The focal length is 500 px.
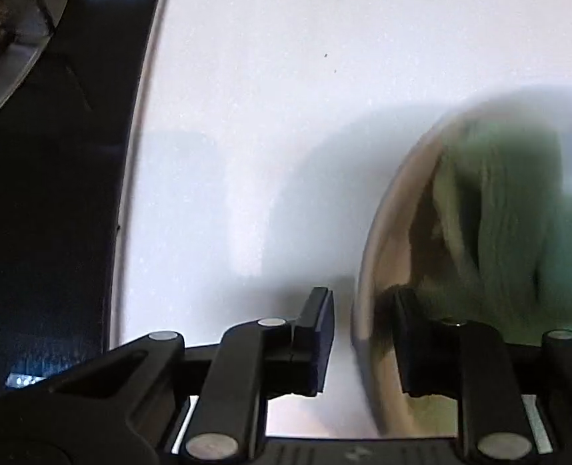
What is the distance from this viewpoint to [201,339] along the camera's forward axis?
184mm

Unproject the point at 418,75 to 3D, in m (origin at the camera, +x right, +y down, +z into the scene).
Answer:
(0.062, -0.074, 0.223)

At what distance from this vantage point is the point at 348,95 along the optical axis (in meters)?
0.218

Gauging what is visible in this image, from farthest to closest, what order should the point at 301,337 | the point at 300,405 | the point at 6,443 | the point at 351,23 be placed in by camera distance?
the point at 351,23 > the point at 300,405 > the point at 301,337 > the point at 6,443

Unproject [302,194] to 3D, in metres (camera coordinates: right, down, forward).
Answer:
(0.007, -0.015, 0.203)

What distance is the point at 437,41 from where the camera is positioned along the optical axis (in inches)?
9.06

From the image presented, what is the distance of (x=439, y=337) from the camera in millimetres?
101

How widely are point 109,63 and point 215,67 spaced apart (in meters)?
0.051

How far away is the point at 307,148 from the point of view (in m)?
0.209

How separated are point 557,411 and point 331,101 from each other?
0.171m

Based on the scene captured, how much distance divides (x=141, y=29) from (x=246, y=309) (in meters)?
0.141

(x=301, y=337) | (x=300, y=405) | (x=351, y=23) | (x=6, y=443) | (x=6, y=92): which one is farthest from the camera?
(x=351, y=23)

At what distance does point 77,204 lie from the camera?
192mm

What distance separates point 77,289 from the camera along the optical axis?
0.597 feet

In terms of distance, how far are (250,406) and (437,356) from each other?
4.3cm

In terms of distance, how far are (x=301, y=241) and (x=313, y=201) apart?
0.69 inches

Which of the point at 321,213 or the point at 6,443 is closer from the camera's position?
the point at 6,443

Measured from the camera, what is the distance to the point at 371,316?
139mm

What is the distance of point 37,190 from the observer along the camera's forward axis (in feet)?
0.634

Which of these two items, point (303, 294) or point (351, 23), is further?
point (351, 23)

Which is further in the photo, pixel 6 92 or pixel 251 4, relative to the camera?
pixel 251 4

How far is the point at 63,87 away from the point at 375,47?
15.0cm

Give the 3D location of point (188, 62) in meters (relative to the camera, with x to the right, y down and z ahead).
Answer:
(-0.047, -0.078, 0.221)
